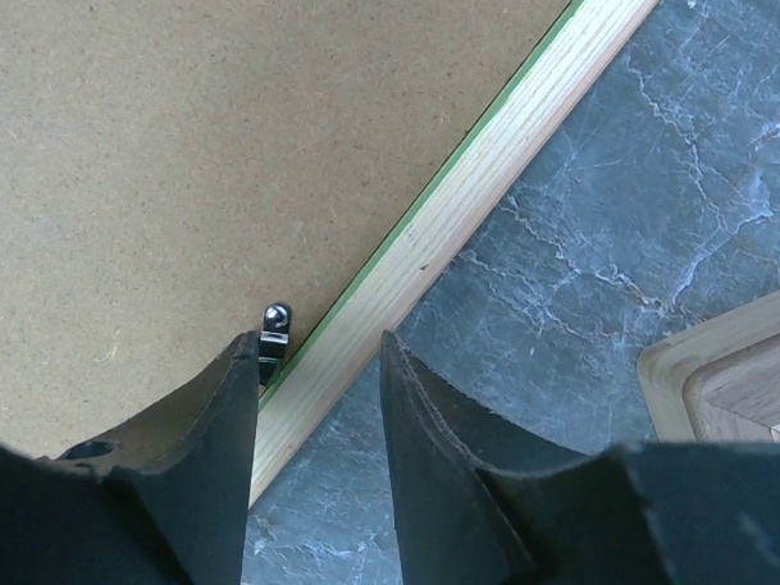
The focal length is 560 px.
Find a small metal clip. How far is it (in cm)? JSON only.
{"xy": [277, 315], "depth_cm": 15.5}
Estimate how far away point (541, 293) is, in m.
0.168
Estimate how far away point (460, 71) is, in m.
0.147
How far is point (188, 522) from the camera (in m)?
0.068
